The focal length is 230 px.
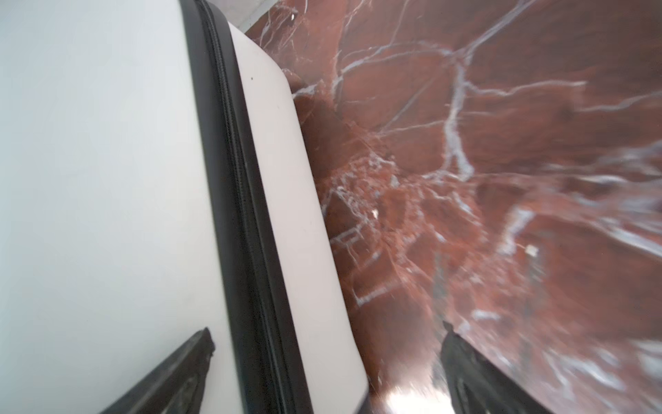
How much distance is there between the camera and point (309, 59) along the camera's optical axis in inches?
9.40

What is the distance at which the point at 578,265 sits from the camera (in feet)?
0.433

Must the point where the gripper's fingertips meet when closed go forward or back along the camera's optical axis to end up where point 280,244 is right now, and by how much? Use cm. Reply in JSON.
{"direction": "forward", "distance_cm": 4.6}

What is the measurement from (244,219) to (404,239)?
0.126 metres

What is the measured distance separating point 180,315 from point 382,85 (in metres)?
0.202

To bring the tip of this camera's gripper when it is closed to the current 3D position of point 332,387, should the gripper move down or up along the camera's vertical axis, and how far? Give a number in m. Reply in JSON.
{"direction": "down", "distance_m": 0.055}

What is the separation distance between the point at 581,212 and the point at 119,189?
0.756ft

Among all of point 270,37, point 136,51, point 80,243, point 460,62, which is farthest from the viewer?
point 270,37

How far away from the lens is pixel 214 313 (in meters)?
0.102

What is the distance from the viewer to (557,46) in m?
0.136

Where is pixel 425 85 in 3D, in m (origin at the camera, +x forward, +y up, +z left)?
(0.177, 0.087, -0.078)

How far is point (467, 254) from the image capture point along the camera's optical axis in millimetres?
162

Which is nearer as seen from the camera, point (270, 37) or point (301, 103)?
point (301, 103)

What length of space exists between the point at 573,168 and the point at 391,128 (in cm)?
11.2

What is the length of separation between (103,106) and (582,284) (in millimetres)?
254

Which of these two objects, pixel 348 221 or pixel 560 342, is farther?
pixel 348 221

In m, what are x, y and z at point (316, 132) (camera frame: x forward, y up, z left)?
(0.235, 0.072, 0.006)

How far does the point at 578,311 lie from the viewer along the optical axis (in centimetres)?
13.2

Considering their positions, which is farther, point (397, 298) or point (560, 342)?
point (397, 298)

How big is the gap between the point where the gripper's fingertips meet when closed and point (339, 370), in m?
0.085

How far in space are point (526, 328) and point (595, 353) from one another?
1.15 inches

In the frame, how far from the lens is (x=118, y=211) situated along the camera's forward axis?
91 mm

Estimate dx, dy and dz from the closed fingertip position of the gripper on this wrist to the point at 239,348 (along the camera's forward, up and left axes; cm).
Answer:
(0.9, -0.7, 3.6)

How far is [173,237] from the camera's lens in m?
0.100

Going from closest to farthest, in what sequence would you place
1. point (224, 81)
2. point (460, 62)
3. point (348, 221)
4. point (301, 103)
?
point (224, 81)
point (460, 62)
point (348, 221)
point (301, 103)

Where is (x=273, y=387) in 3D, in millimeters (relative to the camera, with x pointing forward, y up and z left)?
(108, -78, 23)

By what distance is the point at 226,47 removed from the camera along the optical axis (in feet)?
0.466
